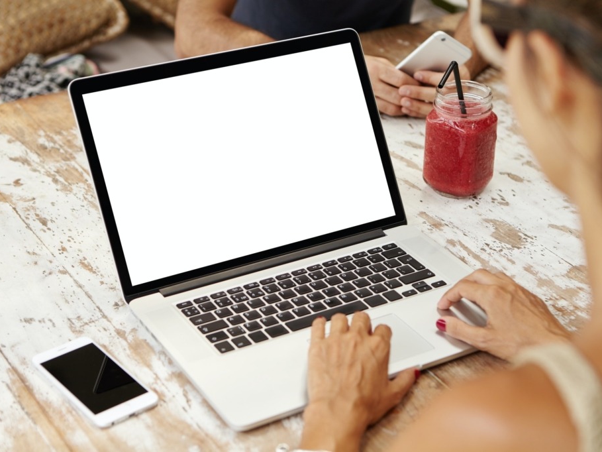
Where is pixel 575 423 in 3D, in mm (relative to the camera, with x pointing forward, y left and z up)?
(456, -165, -118)

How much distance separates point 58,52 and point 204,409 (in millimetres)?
1735

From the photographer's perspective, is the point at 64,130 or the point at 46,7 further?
the point at 46,7

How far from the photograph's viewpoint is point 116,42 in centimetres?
244

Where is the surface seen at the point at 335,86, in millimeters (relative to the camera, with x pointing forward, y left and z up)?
(1002, -45, 183)

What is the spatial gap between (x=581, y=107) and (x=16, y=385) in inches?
23.9

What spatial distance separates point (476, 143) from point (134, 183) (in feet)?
1.60

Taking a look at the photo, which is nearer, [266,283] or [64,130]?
[266,283]

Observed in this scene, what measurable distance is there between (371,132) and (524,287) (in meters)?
0.28

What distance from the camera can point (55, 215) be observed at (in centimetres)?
110

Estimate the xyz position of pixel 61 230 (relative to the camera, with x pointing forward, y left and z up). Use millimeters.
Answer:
(1063, 332, -6)

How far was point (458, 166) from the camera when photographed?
1.11 meters

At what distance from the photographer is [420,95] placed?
1.32 meters

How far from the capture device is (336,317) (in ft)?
2.63

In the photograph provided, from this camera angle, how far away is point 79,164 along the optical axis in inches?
48.3

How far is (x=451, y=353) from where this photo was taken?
0.81 m

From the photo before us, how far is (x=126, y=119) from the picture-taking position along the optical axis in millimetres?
894

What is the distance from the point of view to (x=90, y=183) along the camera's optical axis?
3.88 ft

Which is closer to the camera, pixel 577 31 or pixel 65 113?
pixel 577 31

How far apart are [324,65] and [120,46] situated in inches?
61.9

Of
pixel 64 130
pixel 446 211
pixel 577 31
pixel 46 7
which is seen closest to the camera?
pixel 577 31

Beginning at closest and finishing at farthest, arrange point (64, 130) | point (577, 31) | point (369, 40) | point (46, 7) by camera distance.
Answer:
point (577, 31)
point (64, 130)
point (369, 40)
point (46, 7)

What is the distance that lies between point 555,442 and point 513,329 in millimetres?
354
